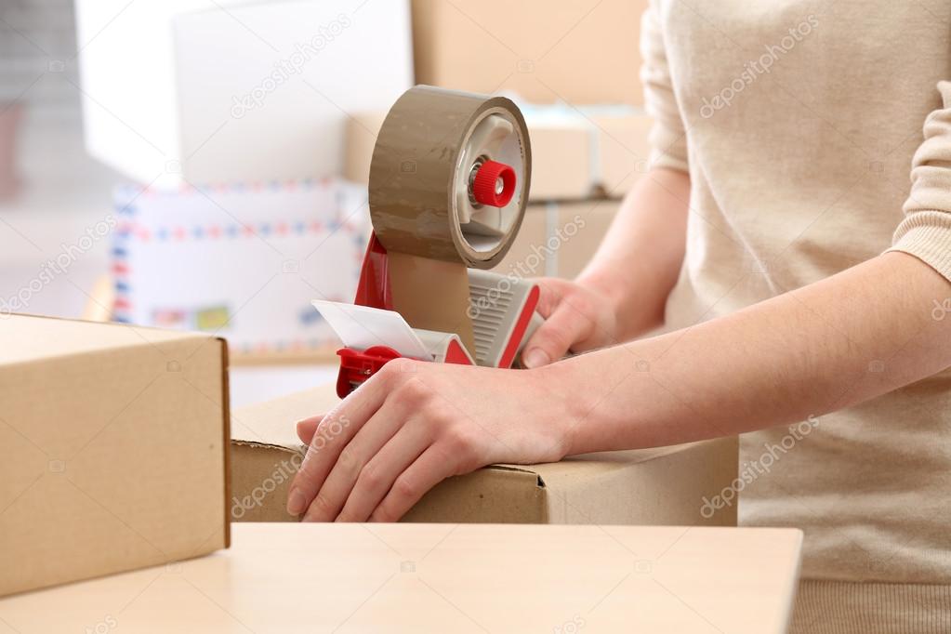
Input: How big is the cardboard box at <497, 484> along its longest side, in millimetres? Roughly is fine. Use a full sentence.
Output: The physical length of the cardboard box at <497, 484> comes to roughly 330 mm.
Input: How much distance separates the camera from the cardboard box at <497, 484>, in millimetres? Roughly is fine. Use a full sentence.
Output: The distance from the camera to the cardboard box at <497, 484> is 1054 mm.
